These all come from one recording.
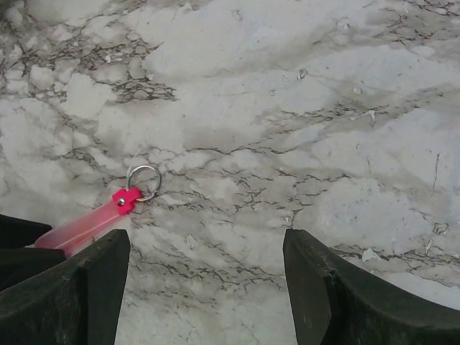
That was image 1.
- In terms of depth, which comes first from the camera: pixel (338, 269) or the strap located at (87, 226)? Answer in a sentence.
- That would be pixel (338, 269).
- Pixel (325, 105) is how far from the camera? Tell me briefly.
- Somewhere near 274 mm.
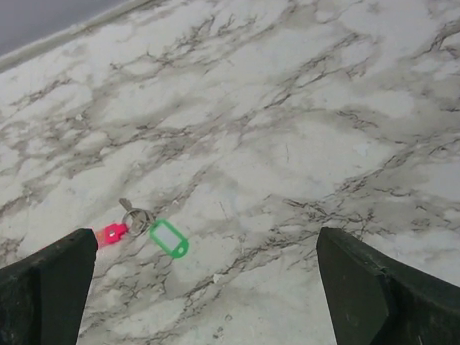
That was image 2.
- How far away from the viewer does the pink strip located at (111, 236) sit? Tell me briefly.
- Somewhere near 404 mm.
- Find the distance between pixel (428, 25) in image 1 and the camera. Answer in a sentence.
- The camera is 261 mm from pixel (428, 25) in image 1.
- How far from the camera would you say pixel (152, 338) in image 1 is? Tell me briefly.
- About 281 mm.
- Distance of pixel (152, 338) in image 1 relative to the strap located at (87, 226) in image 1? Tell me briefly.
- About 108 mm, straight-line.
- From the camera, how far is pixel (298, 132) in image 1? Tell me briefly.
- Roughly 277 mm.
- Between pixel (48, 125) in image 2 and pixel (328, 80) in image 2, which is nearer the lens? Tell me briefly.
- pixel (328, 80) in image 2
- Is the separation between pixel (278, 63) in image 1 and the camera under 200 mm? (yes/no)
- no
